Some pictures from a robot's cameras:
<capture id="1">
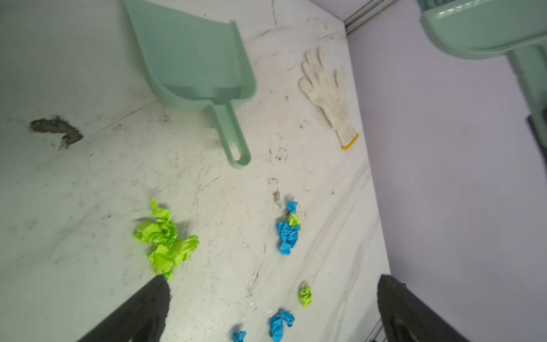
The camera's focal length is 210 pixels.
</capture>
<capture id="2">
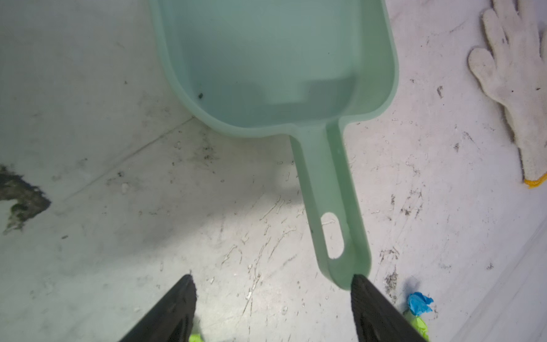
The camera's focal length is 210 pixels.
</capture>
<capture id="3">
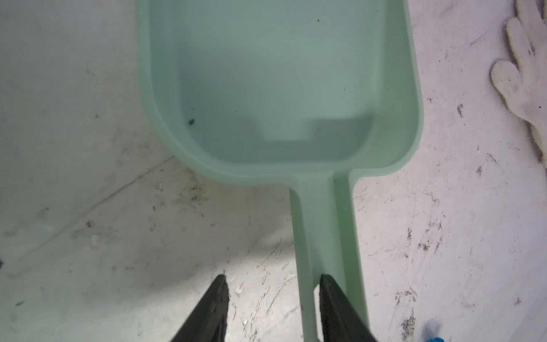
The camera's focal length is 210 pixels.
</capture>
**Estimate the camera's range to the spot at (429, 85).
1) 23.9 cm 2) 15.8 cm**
2) 15.8 cm

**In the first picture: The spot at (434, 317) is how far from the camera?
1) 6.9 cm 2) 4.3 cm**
1) 6.9 cm

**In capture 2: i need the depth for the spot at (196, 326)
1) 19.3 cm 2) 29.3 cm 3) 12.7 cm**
3) 12.7 cm

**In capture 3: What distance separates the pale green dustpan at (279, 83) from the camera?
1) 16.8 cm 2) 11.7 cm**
2) 11.7 cm

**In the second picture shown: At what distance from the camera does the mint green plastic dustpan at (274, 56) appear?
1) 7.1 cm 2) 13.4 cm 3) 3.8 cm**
2) 13.4 cm

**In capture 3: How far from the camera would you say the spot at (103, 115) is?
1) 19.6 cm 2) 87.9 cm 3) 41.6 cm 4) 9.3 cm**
4) 9.3 cm

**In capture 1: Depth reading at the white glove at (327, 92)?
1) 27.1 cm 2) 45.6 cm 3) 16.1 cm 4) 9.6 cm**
2) 45.6 cm

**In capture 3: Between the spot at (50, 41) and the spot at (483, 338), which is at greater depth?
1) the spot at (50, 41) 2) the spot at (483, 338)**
2) the spot at (483, 338)

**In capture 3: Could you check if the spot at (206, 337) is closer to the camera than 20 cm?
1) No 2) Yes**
2) Yes

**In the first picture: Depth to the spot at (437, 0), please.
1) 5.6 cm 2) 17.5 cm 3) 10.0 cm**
2) 17.5 cm

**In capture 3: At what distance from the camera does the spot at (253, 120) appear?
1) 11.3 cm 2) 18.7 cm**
1) 11.3 cm

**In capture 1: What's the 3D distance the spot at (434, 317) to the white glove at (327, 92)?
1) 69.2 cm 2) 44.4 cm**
2) 44.4 cm

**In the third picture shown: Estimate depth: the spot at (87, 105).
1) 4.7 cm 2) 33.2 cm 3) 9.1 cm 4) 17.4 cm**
3) 9.1 cm

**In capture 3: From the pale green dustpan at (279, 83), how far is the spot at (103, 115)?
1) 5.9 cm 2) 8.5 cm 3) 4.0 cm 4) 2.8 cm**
2) 8.5 cm

